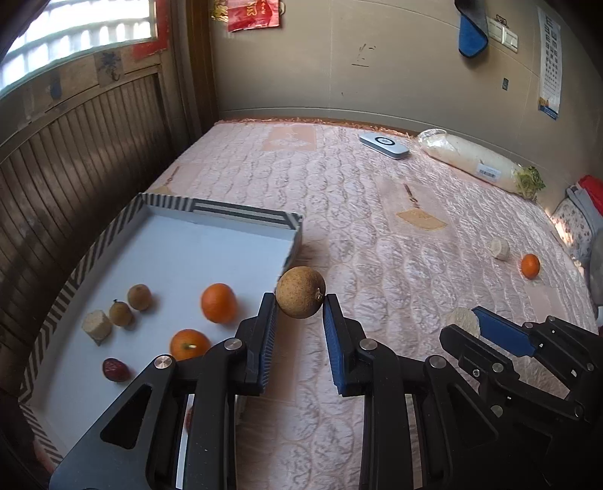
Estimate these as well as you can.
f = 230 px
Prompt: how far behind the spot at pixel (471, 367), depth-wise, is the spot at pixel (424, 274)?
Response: roughly 13.0 centimeters

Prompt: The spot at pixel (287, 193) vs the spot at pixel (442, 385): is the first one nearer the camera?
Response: no

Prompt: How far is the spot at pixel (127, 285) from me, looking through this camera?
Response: roughly 19.5 centimeters

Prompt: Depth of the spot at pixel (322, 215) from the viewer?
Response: roughly 27.2 centimeters

